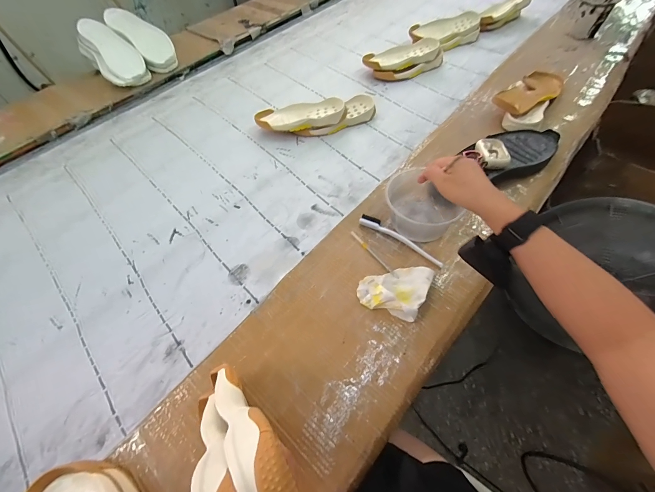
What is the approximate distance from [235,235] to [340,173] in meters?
0.284

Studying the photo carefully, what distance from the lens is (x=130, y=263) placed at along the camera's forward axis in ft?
1.949

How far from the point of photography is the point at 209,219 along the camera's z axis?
0.645m

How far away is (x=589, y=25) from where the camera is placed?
2.877ft

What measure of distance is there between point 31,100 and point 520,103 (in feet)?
4.581

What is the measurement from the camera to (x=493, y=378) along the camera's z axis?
1.055 meters

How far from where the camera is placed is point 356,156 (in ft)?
2.429

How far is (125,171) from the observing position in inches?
29.47

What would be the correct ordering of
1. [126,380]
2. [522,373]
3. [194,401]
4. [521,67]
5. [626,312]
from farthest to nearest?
[522,373] > [521,67] > [126,380] > [194,401] > [626,312]

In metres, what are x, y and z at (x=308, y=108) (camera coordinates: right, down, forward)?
(-0.051, -0.371, 0.794)

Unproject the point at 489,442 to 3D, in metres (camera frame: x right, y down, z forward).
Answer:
(0.519, 0.629, 0.955)

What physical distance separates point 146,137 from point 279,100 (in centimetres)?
40.0

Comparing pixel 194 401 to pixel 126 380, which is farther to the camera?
pixel 126 380

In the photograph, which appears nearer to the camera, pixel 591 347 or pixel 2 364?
pixel 591 347

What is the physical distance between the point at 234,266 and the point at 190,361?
17.9 cm

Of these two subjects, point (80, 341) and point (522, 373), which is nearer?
point (80, 341)

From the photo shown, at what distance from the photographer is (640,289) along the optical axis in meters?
0.919

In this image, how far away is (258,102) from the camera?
0.892 meters

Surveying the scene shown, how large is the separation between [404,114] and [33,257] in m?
0.951

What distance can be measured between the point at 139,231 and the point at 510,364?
123.8 centimetres

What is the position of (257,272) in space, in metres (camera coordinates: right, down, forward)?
(-0.134, 0.050, 0.564)

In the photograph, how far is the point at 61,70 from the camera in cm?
175.8

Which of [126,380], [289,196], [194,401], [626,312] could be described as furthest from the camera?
[289,196]
